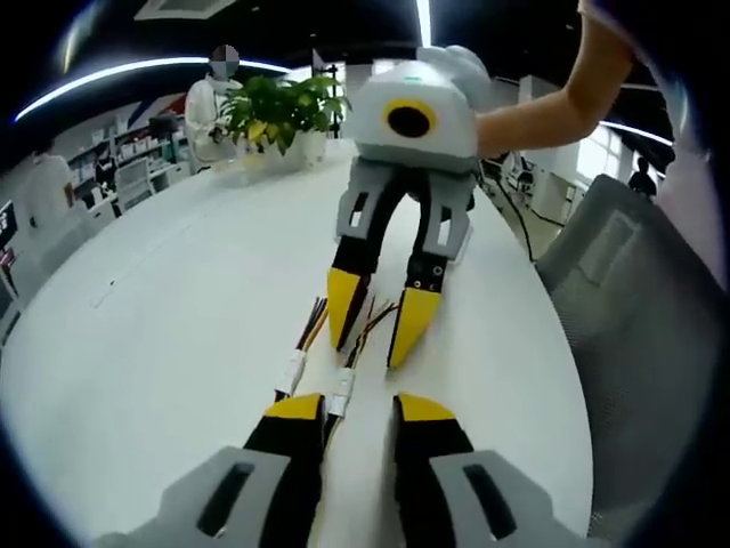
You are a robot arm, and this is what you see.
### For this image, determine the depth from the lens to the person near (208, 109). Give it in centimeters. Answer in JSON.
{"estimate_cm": 86.9}

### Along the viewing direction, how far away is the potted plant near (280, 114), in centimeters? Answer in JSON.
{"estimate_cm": 48.4}

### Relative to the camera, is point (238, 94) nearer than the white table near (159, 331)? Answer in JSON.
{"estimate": false}

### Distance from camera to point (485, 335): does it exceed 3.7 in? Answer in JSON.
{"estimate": true}

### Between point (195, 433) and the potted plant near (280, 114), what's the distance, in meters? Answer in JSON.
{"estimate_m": 0.662}

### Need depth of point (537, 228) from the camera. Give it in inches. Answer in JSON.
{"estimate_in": 94.8}

